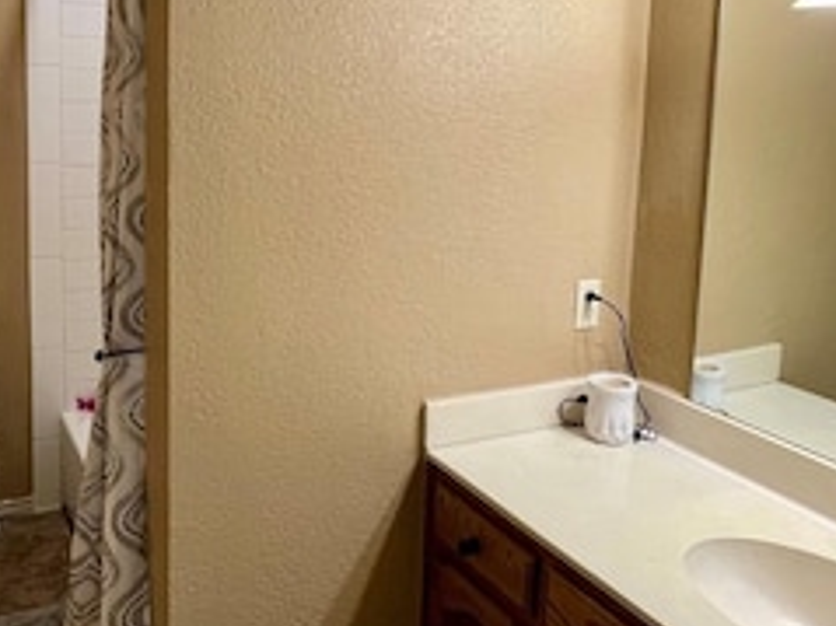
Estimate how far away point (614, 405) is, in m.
1.936
